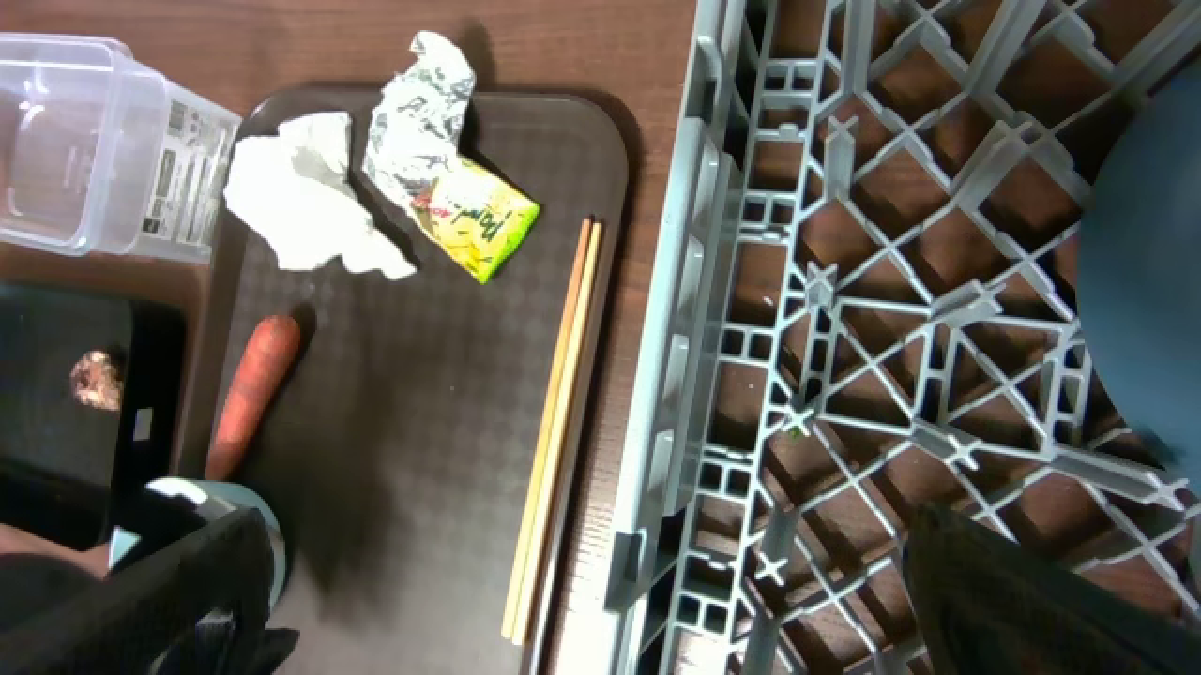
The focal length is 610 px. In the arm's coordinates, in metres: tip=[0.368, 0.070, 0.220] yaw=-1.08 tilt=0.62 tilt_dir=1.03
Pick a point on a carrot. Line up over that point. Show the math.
Carrot: at (273, 345)
Where the gripper would land: (750, 447)
Offset right in the image ≈ -0.297 m
Offset up in the image ≈ 0.053 m
Image right, in the arm's axes = (cos(yaw), sin(yaw)) = (cos(-1.08), sin(-1.08)) = (0.471, -0.882)
Image up, in the arm's axes = (-sin(yaw), cos(yaw)) = (0.882, 0.471)
Move = offset right × image right + offset up × image up = -0.297 × (0.471, -0.882) + 0.053 × (0.882, 0.471) = (-0.093, 0.287) m
Goal = tip + move = (0.368, 0.070) + (-0.093, 0.287) = (0.275, 0.357) m
Length of the move = √((-0.093)² + 0.287²) = 0.302 m
Lined up before the move (within 0.02 m)? 0.302 ≥ 0.02, so no
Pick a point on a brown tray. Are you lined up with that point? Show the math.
Brown tray: at (389, 460)
Where the gripper would land: (750, 447)
Offset right in the image ≈ -0.222 m
Offset up in the image ≈ -0.019 m
Image right, in the arm's axes = (cos(yaw), sin(yaw)) = (cos(-1.08), sin(-1.08)) = (0.471, -0.882)
Image up, in the arm's axes = (-sin(yaw), cos(yaw)) = (0.882, 0.471)
Move = offset right × image right + offset up × image up = -0.222 × (0.471, -0.882) + (-0.019) × (0.882, 0.471) = (-0.121, 0.187) m
Goal = tip + move = (0.368, 0.070) + (-0.121, 0.187) = (0.247, 0.257) m
Length of the move = √((-0.121)² + 0.187²) = 0.223 m
Lined up (within 0.02 m)? 0.223 ≥ 0.02, so no
